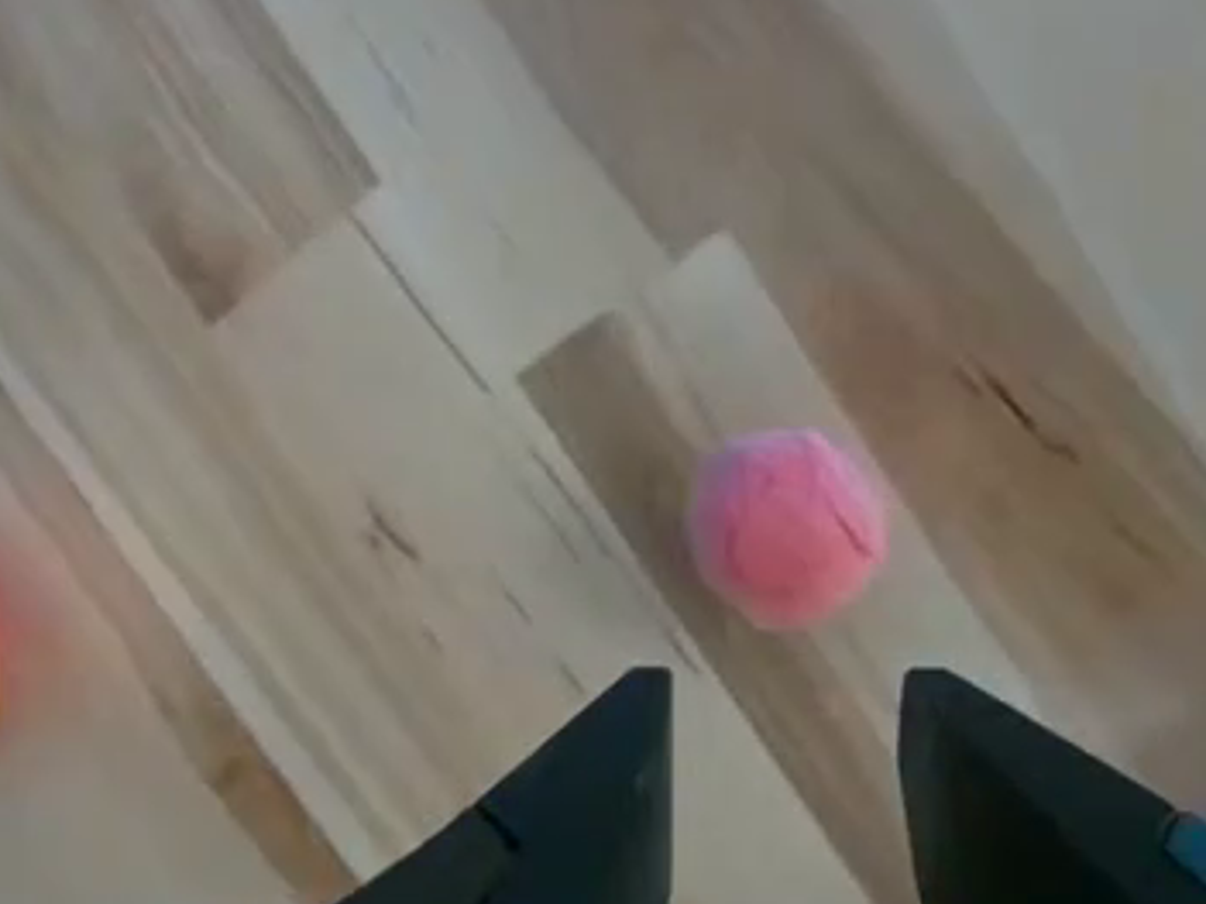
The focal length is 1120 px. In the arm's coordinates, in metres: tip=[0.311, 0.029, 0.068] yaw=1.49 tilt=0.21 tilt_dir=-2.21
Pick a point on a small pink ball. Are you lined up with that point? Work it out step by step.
Small pink ball: at (781, 524)
Where the gripper would land: (851, 556)
Gap right in the picture ≈ -0.011 m
Gap up in the picture ≈ 0.005 m
Picture right, in the arm's axes = (cos(yaw), sin(yaw)) = (cos(1.49), sin(1.49)) = (0.081, 0.997)
Picture up, in the arm's axes = (-sin(yaw), cos(yaw)) = (-0.997, 0.081)
Move = gap right · picture right + gap up · picture up = -0.011 · (0.081, 0.997) + 0.005 · (-0.997, 0.081) = (-0.006, -0.011) m
Goal = tip + move = (0.311, 0.029) + (-0.006, -0.011) = (0.305, 0.018) m
Distance to move = √((-0.006)² + (-0.011)²) = 0.013 m
Lined up (within 0.02 m)? 0.013 < 0.02, so yes
